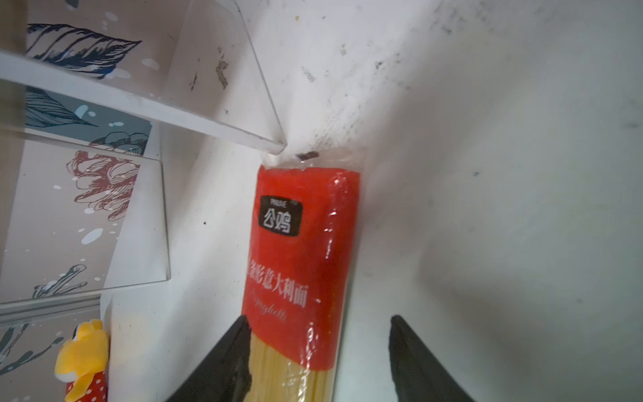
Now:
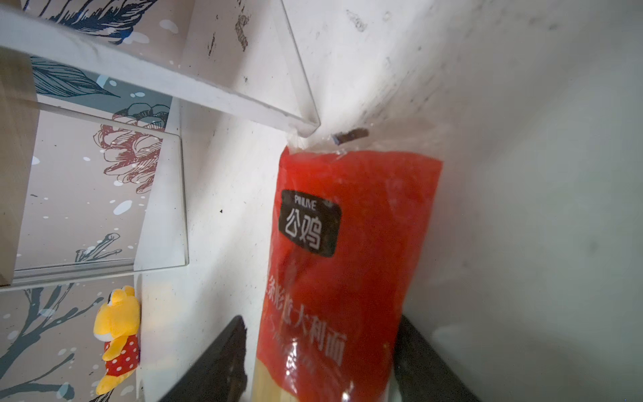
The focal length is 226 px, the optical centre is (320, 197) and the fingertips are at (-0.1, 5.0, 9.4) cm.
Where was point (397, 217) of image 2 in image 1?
[337, 209]
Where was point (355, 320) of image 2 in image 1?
[314, 275]
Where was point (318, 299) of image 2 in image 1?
[289, 266]
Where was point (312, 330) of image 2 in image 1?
[285, 289]
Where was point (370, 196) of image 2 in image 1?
[321, 196]
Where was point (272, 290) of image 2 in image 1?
[253, 271]
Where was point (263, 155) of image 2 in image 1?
[243, 171]
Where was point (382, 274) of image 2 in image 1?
[330, 244]
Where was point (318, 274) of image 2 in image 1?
[289, 249]
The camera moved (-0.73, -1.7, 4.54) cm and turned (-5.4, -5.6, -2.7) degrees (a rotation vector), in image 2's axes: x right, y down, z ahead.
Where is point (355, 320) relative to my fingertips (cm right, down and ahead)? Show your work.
Match in image 1: (314, 275)
Lens distortion: small
Corrected for the turn = (314, 275) rotated by (5.4, 5.6, 2.7) degrees = (333, 252)
Parallax in y = 252 - 320 = -68 px
Pixels from centre = 252 - 197 = 55 px
Depth = (focal length * move down - pixels from centre * move ahead) / parallax = (226 * (-1.7) - 55 * 4.54) / (-68) = (-384.2 - 249.7) / (-68) = -633.9 / (-68) = 9.3 cm
Right of the camera ≈ 1.4 cm
Down from the camera ≈ 4.8 cm
Offset = (right, down, depth) - fingertips = (1.4, 4.8, 9.3) - (-0.1, 5.0, 9.4) = (1.5, -0.2, -0.1) cm
Between the fingers? yes
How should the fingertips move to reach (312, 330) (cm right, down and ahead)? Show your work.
Match in image 1: (285, 289)
Lens distortion: small
Corrected for the turn = (285, 289) rotated by (5.4, 5.6, 2.7) degrees = (305, 263)
Parallax in y = 263 - 330 = -67 px
Pixels from centre = 263 - 197 = 66 px
Depth = (focal length * move down - pixels from centre * move ahead) / parallax = (226 * (-1.7) - 66 * 4.54) / (-67) = (-384.2 - 299.64) / (-67) = -683.84 / (-67) = 10.2 cm
Right of the camera ≈ -0.4 cm
Down from the camera ≈ 5.6 cm
Offset = (right, down, depth) - fingertips = (-0.4, 5.6, 10.2) - (-0.1, 5.0, 9.4) = (-0.3, 0.6, 0.8) cm
Between the fingers? yes
